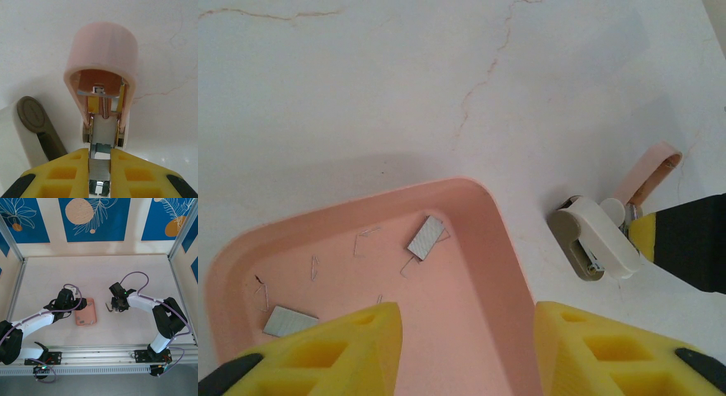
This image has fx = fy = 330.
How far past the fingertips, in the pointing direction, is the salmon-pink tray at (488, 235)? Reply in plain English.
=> Estimated 8.7 centimetres.
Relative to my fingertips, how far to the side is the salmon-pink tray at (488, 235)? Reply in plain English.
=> Should be 1.3 centimetres to the right.
